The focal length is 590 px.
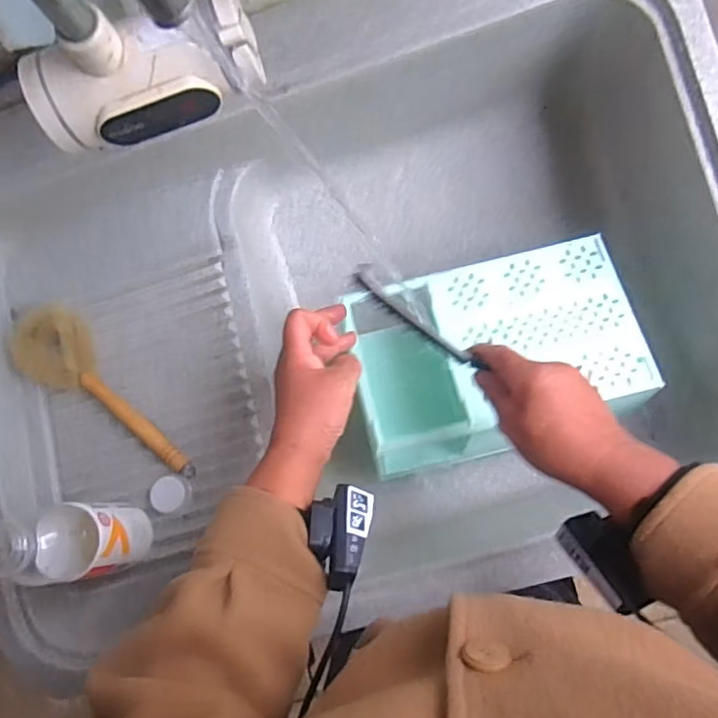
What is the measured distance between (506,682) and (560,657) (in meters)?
0.03

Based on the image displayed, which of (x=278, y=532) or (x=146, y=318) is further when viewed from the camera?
(x=146, y=318)

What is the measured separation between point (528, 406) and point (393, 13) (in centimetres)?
39.5

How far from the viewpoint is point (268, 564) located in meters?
0.37

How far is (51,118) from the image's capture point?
398 millimetres

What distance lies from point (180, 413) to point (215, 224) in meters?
0.22

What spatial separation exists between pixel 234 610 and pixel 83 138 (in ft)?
1.06

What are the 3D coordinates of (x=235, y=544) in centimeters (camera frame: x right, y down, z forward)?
(-8.0, 12.1, 37.8)

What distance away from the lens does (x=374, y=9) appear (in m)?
0.57

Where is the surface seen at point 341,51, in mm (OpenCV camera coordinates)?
(-17, -287, 576)

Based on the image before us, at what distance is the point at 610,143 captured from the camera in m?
0.69

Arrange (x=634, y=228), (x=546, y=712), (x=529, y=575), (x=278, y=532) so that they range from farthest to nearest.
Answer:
(x=634, y=228) > (x=529, y=575) > (x=278, y=532) > (x=546, y=712)

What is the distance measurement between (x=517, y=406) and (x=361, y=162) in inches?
16.42

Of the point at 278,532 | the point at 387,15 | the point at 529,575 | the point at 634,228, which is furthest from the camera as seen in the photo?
the point at 634,228

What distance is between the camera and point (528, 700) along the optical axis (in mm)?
232

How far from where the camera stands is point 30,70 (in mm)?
390

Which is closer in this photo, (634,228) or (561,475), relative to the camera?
(561,475)

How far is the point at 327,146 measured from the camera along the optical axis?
70.9cm

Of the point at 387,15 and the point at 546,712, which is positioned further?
the point at 387,15

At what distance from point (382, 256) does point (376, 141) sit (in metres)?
0.14

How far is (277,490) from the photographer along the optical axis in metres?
0.42

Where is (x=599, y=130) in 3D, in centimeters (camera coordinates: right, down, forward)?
(27.9, -26.3, 70.4)

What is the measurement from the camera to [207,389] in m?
0.63
